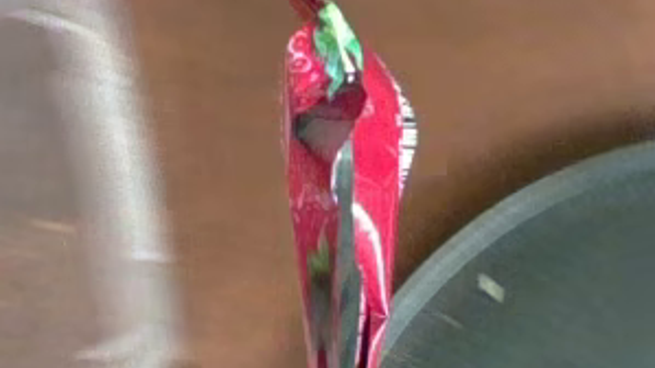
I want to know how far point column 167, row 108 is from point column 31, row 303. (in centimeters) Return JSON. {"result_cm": 9.8}
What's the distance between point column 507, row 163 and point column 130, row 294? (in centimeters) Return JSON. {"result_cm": 16.6}
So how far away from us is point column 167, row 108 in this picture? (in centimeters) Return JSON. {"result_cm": 30.4}
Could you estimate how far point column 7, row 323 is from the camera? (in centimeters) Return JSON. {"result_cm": 29.5}
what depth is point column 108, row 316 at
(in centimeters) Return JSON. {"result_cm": 29.5}
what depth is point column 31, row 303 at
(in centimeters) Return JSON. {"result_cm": 29.5}
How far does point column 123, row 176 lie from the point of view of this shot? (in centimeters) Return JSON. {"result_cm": 30.0}
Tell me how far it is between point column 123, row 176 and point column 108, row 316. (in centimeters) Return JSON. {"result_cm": 5.8}
